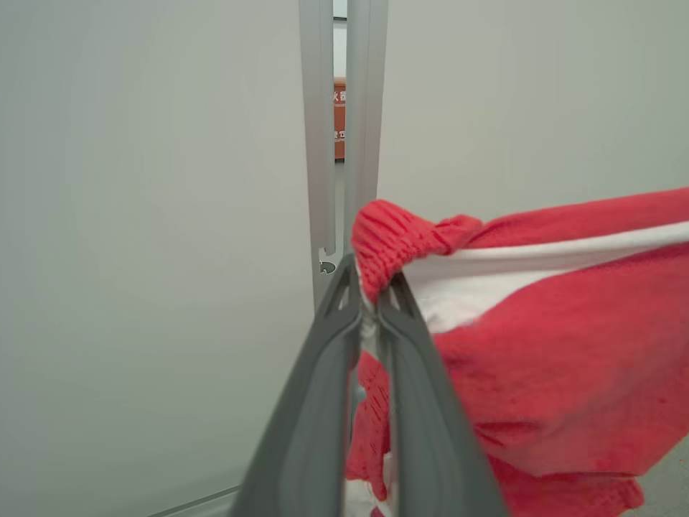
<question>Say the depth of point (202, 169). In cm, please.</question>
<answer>34.0 centimetres</answer>
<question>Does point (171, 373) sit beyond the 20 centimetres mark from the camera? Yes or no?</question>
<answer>yes</answer>
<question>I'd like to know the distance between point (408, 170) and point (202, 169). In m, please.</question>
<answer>0.220 metres</answer>
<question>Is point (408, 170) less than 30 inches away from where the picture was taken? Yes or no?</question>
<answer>yes</answer>
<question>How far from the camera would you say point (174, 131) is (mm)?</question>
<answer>316 millimetres</answer>
